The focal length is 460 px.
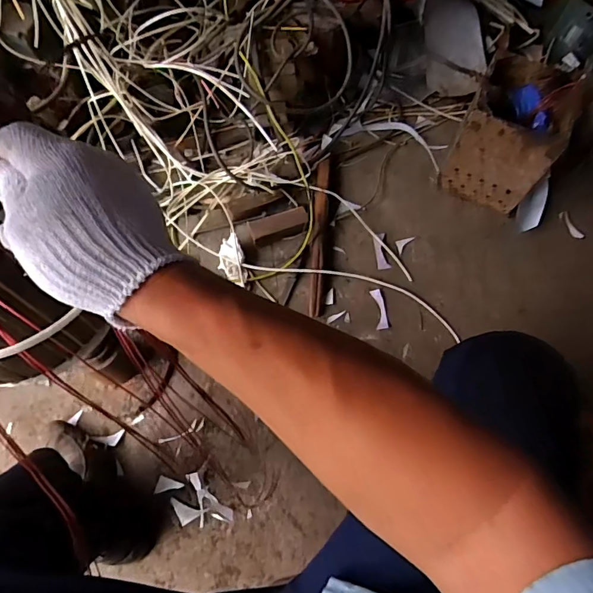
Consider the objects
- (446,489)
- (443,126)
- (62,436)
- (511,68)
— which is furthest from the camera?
(443,126)

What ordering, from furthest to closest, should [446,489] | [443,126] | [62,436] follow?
1. [443,126]
2. [62,436]
3. [446,489]

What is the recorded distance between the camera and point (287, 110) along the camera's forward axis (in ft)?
3.389

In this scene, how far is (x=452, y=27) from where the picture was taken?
114.1 cm

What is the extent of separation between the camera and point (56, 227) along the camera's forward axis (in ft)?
0.766

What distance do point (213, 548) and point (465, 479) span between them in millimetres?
694

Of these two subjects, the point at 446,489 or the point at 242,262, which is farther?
the point at 242,262

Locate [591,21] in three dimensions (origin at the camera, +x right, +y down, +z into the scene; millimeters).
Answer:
(766, -714, 1199)

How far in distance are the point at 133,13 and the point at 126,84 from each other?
0.497 ft

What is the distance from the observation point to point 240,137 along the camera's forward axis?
109.5 cm

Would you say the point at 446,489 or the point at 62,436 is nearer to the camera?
the point at 446,489

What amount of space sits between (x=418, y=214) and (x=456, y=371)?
62.5cm

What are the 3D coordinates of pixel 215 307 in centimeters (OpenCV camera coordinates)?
(-4.3, 0.6, 24.5)

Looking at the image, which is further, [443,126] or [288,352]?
[443,126]

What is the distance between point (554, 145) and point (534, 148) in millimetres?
34

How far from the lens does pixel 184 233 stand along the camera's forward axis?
1014 mm

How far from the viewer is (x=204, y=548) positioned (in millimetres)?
802

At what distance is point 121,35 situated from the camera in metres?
1.006

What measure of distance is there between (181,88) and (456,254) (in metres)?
0.727

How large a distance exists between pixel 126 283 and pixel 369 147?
1006 millimetres

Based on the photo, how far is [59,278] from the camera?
0.240 m

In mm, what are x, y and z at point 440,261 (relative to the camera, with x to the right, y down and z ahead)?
(320, -79, 1027)

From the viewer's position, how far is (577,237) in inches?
41.11
